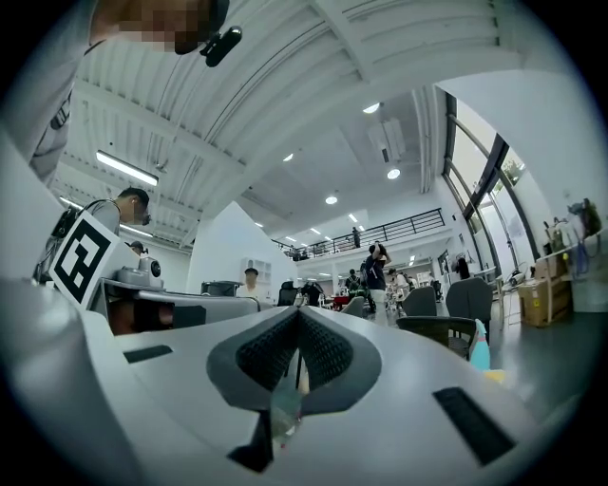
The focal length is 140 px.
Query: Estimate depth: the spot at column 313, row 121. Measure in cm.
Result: It's 116.2 cm away.
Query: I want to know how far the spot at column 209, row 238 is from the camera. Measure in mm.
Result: Depth: 2768 mm.
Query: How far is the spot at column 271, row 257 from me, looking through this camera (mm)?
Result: 4779 mm.
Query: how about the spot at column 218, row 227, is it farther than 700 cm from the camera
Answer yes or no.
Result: No
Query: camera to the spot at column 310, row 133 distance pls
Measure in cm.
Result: Somewhere near 127.8 cm.
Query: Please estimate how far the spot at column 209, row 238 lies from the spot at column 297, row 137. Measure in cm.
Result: That's roughly 266.7 cm.
